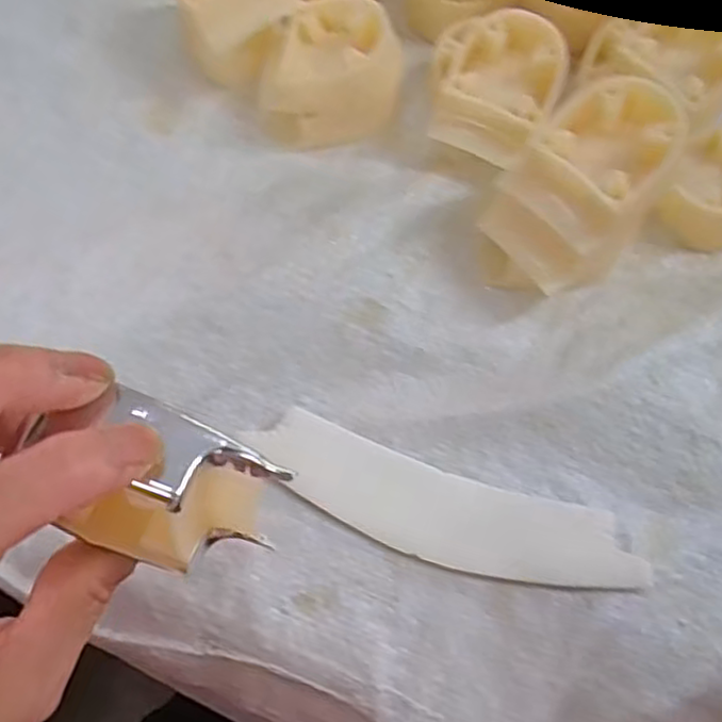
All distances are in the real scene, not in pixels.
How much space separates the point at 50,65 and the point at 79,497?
0.300 metres

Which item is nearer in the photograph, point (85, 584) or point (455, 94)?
point (85, 584)

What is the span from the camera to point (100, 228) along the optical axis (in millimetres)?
321

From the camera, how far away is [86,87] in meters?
0.363

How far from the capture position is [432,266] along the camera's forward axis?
12.41 inches

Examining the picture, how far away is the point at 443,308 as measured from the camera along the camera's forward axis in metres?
0.310

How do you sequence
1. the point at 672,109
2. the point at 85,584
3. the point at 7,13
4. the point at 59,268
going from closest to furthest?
the point at 85,584 → the point at 672,109 → the point at 59,268 → the point at 7,13

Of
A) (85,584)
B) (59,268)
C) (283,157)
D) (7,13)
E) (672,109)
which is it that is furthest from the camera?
(7,13)

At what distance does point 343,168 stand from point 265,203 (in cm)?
4.0

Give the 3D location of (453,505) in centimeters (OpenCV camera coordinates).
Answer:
(3.5, 5.5, 27.9)

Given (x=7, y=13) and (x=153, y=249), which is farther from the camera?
(x=7, y=13)

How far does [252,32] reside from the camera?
1.074ft

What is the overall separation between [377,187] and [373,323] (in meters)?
0.067

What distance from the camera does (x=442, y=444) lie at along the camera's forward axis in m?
0.292

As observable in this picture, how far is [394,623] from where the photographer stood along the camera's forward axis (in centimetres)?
26.8

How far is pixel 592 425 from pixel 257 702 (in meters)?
0.170

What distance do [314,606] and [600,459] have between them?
123mm

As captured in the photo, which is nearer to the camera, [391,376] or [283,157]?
[391,376]

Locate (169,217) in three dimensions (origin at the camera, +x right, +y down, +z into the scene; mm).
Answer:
(-85, -64, 324)

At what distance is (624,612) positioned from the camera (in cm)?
26.7

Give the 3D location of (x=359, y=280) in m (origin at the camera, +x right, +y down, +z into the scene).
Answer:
(-0.001, -0.034, 0.310)

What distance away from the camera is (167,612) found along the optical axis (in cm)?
27.5

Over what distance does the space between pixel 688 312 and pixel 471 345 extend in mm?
91
